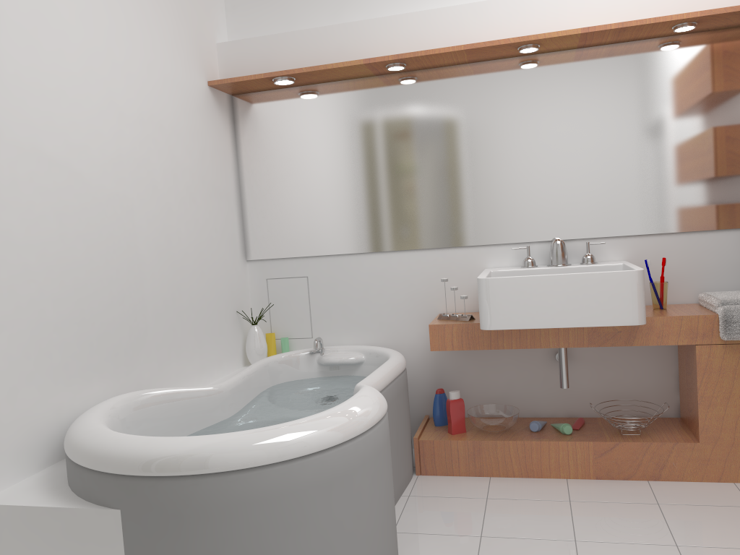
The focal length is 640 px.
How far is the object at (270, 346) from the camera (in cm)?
347.4
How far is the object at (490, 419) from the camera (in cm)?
304.9
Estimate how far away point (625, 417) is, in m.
2.822
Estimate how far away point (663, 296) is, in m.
2.825
